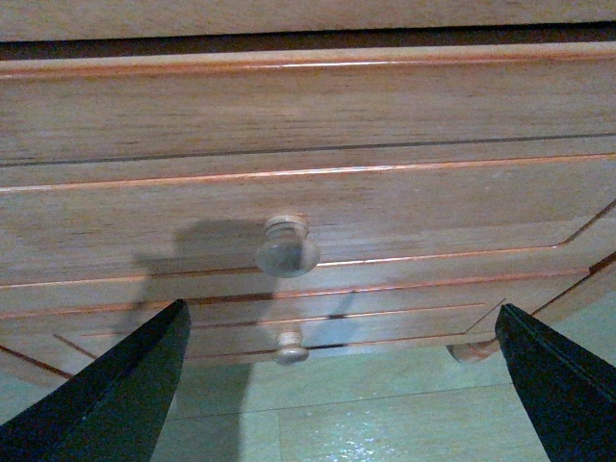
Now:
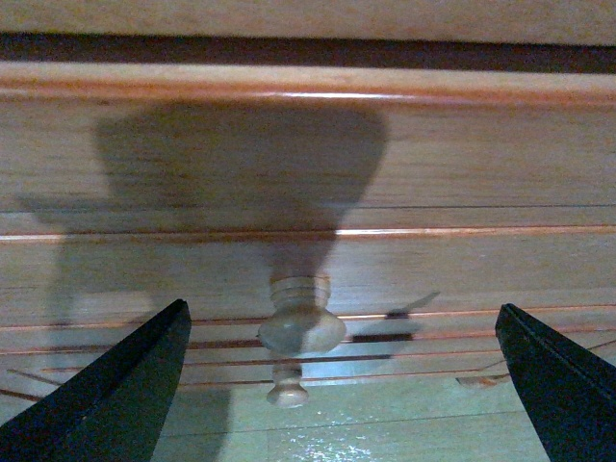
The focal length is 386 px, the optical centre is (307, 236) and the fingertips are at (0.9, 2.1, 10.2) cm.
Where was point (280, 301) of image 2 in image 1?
[270, 233]
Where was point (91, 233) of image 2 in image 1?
[135, 179]
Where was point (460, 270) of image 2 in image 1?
[404, 206]
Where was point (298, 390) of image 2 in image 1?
[299, 348]
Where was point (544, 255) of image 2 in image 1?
[464, 188]
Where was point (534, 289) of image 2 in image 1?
[469, 226]
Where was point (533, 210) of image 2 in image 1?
[439, 146]
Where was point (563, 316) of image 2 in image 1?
[503, 261]
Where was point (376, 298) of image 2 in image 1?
[348, 239]
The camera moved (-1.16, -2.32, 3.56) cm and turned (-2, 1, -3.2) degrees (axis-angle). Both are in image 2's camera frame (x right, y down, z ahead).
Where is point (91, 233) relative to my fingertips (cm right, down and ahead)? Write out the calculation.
Same point in image 1: (135, 179)
Lens distortion: small
Corrected for the turn = (135, 179) rotated by (2, -1, 3.2) degrees = (130, 155)
Disparity in y = 155 - 233 = -78 px
Pixels from centre = 155 - 236 = -81 px
Depth = (focal length * move down - pixels from centre * move ahead) / disparity = (386 * (-2.32) - (-81) * 3.56) / (-78) = (-895.52 - (-288.36)) / (-78) = -607.16 / (-78) = 7.8 cm
Right of the camera = (x - centre x) * depth / focal length = (91 - 307) * 7.8 / 386 = -4.4 cm
Down from the camera = (y - centre y) * depth / focal length = (233 - 236) * 7.8 / 386 = -0.1 cm
Offset = (right, down, depth) - fingertips = (-4.4, -0.1, 7.8) - (0.9, 2.1, 10.2) = (-5.3, -2.2, -2.4) cm
Between the fingers? no
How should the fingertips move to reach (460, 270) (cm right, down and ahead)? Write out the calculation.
Same point in image 1: (404, 206)
Lens distortion: small
Corrected for the turn = (404, 206) rotated by (2, -1, 3.2) degrees = (399, 198)
Disparity in y = 198 - 270 = -72 px
Pixels from centre = 198 - 236 = -38 px
Depth = (focal length * move down - pixels from centre * move ahead) / disparity = (386 * (-2.32) - (-38) * 3.56) / (-72) = (-895.52 - (-135.28)) / (-72) = -760.24 / (-72) = 10.6 cm
Right of the camera = (x - centre x) * depth / focal length = (460 - 307) * 10.6 / 386 = 4.2 cm
Down from the camera = (y - centre y) * depth / focal length = (270 - 236) * 10.6 / 386 = 0.9 cm
Offset = (right, down, depth) - fingertips = (4.2, 0.9, 10.6) - (0.9, 2.1, 10.2) = (3.3, -1.2, 0.4) cm
Between the fingers? maybe
